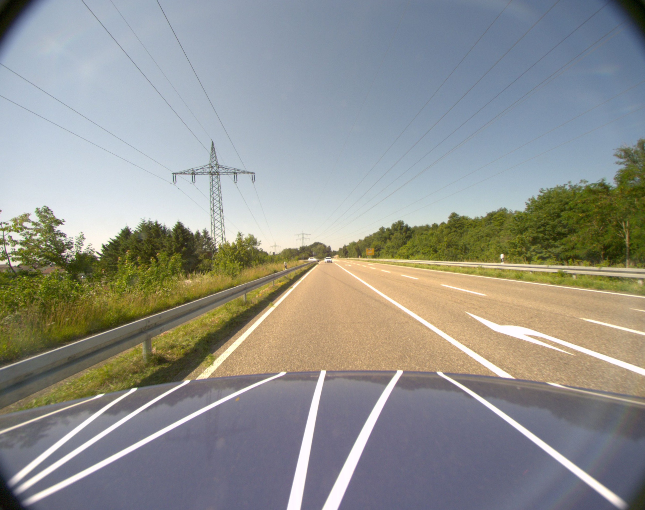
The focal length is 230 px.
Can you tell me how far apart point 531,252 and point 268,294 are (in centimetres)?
2265

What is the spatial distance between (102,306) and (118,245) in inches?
2811

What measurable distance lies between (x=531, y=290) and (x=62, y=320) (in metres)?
15.2

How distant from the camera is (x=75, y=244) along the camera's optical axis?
41.5 feet

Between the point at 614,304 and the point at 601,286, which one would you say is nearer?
the point at 614,304

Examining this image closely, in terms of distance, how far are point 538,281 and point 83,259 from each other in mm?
23592

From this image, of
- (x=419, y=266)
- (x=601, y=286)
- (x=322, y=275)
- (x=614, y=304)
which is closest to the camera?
(x=614, y=304)

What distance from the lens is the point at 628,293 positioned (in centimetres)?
737

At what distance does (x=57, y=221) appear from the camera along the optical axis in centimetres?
1195

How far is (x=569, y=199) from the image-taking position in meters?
18.1

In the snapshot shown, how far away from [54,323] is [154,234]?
59.5m

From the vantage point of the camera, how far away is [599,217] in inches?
573

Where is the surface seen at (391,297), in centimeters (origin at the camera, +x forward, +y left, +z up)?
(890, -265, -159)

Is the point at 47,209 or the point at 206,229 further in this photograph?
the point at 206,229

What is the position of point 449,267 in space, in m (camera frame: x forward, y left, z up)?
(19.48, -10.81, -0.87)

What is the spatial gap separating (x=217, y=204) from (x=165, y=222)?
74.5 ft

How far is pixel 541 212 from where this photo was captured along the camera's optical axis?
19823mm

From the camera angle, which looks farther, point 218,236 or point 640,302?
point 218,236

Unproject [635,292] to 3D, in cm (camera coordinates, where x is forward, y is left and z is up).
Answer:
(719, -991, -112)

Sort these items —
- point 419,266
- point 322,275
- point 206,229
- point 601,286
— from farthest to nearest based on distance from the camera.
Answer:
point 206,229
point 419,266
point 322,275
point 601,286

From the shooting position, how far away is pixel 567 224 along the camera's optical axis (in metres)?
16.3

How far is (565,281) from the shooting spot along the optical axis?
9.66m

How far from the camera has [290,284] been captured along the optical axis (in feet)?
43.7
